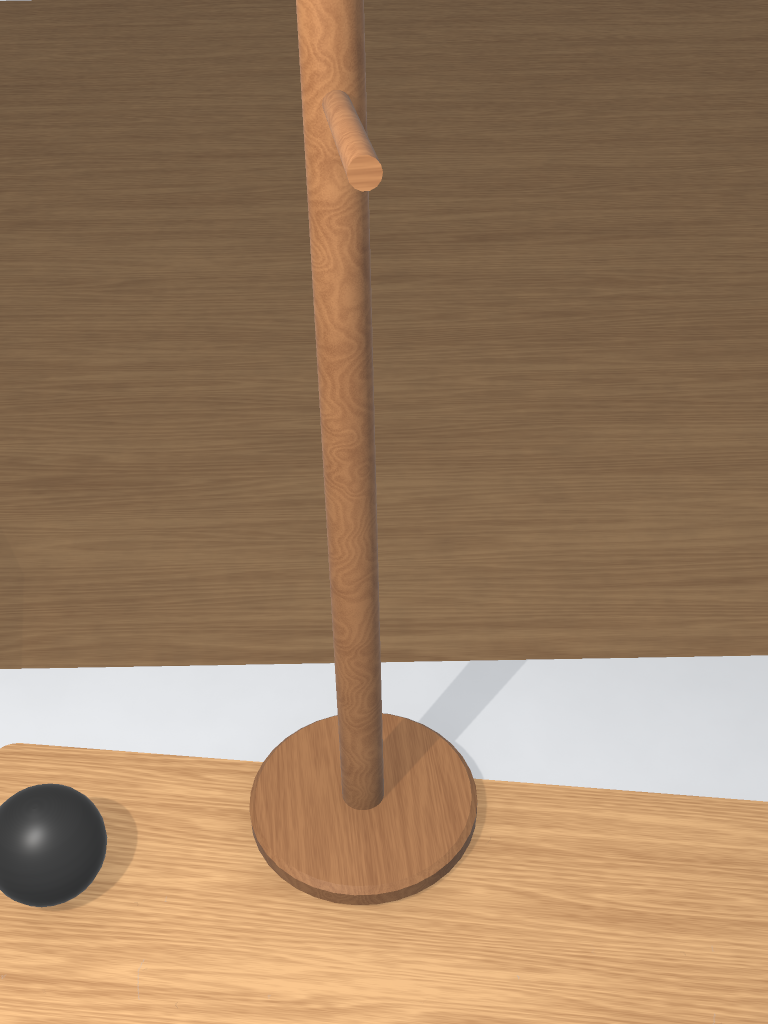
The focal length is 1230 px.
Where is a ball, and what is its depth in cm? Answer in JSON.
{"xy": [49, 845], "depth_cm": 56.1}
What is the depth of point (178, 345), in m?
2.581
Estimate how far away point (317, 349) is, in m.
0.460
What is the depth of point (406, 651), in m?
1.861
